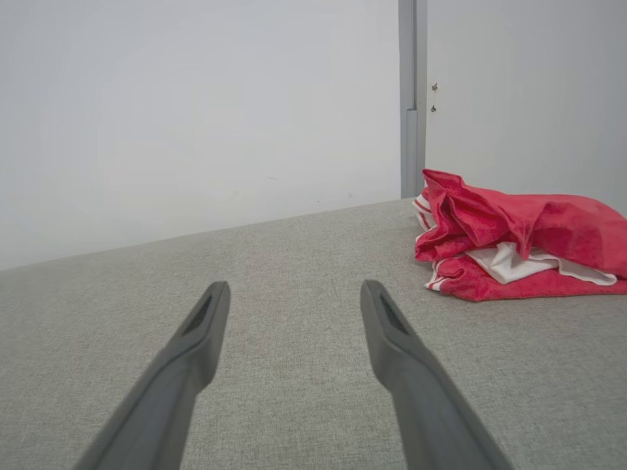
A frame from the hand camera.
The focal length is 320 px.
estimated depth of the spot at (281, 281) (inches): 12.9
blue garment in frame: No
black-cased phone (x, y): No black-cased phone in this image
